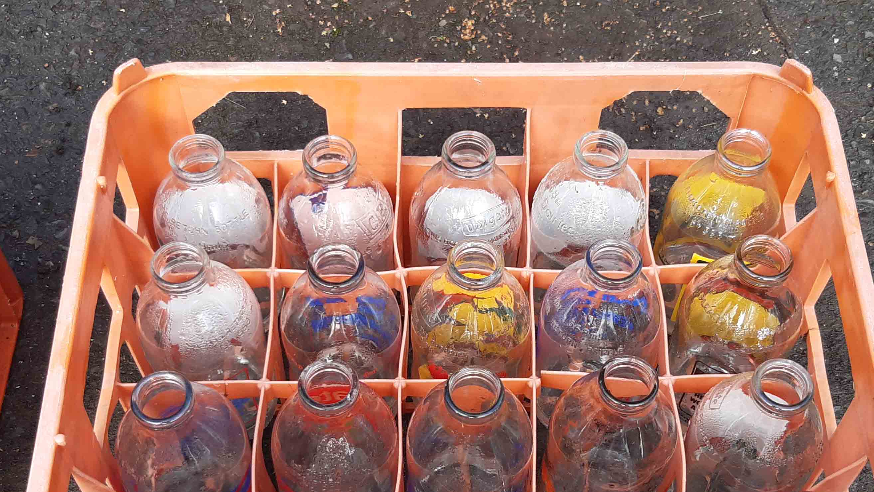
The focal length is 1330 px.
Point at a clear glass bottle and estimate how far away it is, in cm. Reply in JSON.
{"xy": [203, 322], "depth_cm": 75.2}
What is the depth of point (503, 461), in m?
0.725
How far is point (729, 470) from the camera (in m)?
0.752
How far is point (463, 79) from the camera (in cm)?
80.6
